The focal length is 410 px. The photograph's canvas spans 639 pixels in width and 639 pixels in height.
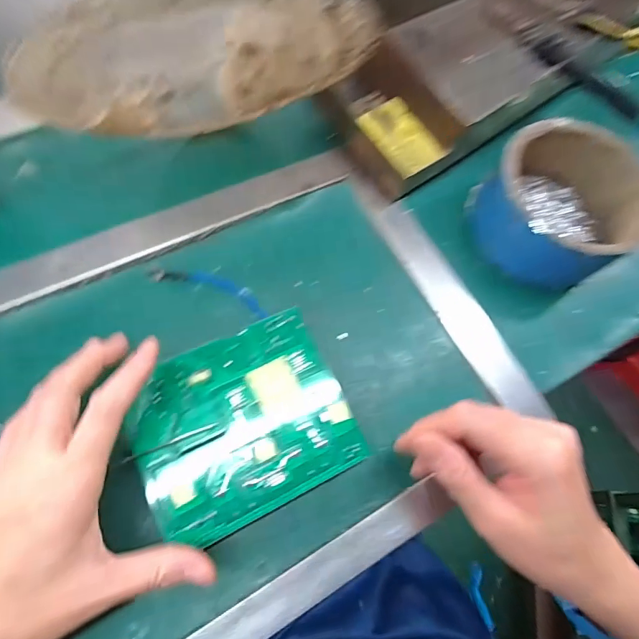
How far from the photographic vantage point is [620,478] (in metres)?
1.147

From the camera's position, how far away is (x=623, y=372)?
1.083 metres

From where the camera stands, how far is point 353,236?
34.0 cm

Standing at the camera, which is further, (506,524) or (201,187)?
(201,187)

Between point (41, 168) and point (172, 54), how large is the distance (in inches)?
5.59

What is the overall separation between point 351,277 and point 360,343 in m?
0.055

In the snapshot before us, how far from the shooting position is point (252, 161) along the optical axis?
1.253 ft

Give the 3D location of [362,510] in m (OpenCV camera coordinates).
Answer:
(0.029, 0.128, 0.273)

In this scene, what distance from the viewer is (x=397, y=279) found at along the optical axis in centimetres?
33.2

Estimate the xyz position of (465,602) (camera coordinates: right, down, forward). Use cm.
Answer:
(15.0, 29.0, 41.8)

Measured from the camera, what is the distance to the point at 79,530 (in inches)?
7.55

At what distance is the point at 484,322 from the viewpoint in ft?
1.044

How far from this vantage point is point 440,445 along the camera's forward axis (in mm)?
212

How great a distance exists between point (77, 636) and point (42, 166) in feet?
1.101

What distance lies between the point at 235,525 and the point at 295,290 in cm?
16.9

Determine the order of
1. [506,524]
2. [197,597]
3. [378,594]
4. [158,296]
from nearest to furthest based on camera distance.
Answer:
[506,524], [197,597], [158,296], [378,594]

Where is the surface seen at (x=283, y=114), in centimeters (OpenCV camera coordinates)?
(-3.2, -18.5, 36.7)

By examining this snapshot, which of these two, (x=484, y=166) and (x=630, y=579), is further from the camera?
(x=484, y=166)

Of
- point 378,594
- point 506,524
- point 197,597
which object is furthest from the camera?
point 378,594

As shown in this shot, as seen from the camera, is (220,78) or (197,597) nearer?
(197,597)

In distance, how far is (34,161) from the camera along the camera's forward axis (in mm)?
335

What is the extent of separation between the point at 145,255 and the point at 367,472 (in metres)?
0.232

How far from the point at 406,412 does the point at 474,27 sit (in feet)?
1.394
